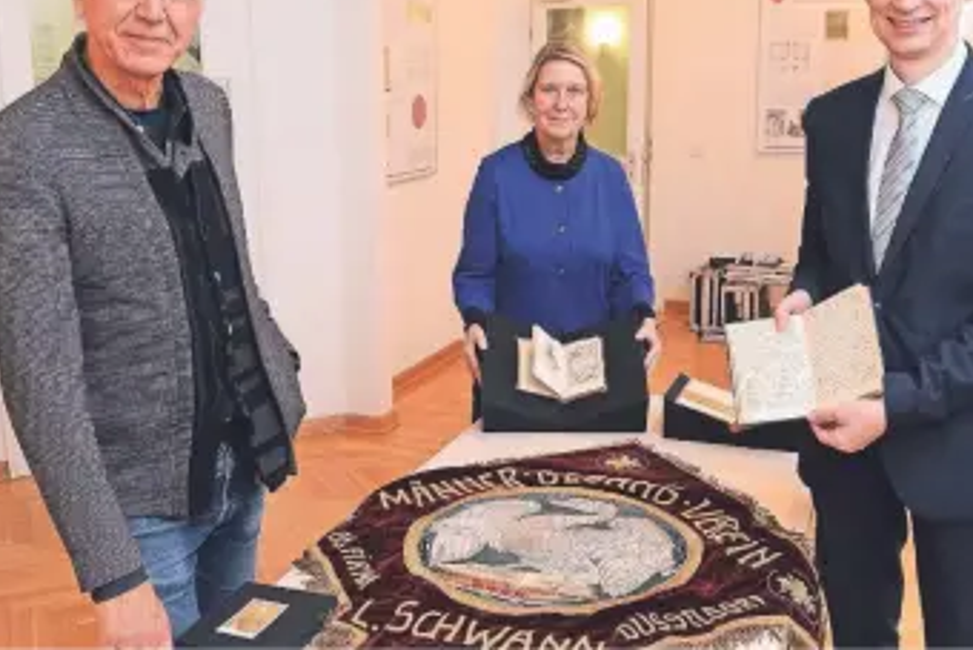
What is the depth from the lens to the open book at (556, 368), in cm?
249.6
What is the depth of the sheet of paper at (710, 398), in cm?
244.9
